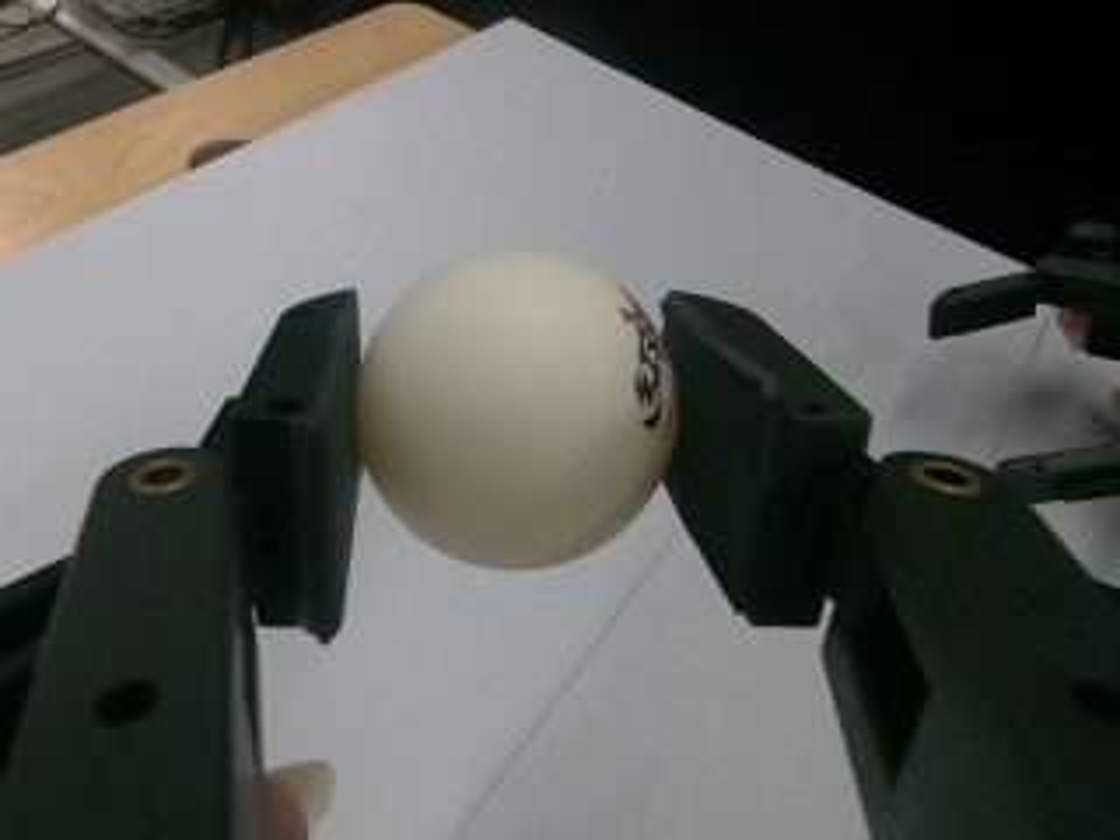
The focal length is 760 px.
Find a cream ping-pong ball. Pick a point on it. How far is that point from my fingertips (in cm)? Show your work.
Where the fingertips would meet: at (494, 386), depth: about 10.8 cm
Cream ping-pong ball: at (516, 421), depth: about 9.0 cm
Forward = object depth - fingertip depth = 9.0 - 10.8 = -1.8 cm
Right of the fingertips: about 0.2 cm
Down from the fingertips: about 0.5 cm
Straight-line distance = sqrt(forward^2 + right^2 + down^2) = sqrt((-1.8)^2 + 0.2^2 + 0.5^2) = 1.9 cm
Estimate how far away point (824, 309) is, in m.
0.40
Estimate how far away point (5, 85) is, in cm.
163.3
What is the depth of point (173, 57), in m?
1.77
